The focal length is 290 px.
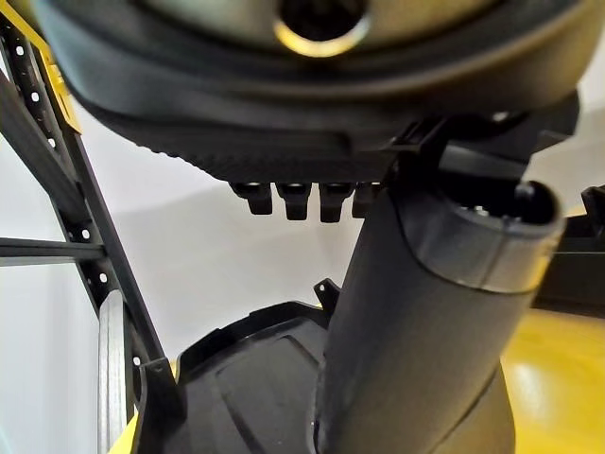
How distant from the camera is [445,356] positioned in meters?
0.067

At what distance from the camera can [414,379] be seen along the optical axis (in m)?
0.072

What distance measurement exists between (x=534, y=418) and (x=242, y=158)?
0.189 m

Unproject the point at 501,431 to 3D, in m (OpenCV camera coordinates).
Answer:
(0.084, 0.087, 0.129)

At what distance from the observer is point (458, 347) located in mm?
66

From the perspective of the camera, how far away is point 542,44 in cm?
4.3

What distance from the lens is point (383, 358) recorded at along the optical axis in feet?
0.238

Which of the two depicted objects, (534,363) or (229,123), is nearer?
(229,123)

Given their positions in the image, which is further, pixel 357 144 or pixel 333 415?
pixel 333 415

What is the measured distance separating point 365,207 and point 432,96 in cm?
7.7

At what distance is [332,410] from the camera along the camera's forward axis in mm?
93

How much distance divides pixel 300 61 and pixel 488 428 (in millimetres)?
152

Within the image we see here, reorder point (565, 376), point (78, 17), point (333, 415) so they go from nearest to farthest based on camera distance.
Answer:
point (78, 17), point (333, 415), point (565, 376)

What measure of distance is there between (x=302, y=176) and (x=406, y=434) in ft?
0.260

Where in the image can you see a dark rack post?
(57, 188)

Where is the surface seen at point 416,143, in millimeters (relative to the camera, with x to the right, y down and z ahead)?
(20, -19, 57)

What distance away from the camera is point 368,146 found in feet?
0.190

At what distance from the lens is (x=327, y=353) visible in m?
0.091
